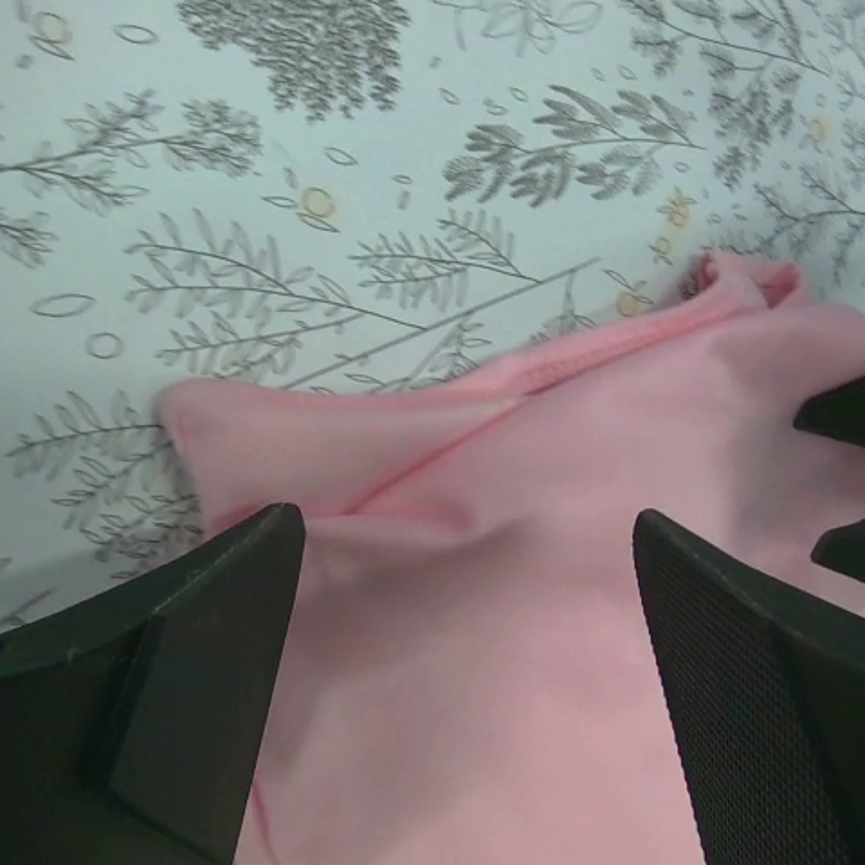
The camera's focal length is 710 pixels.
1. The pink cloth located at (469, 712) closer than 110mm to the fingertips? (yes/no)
yes
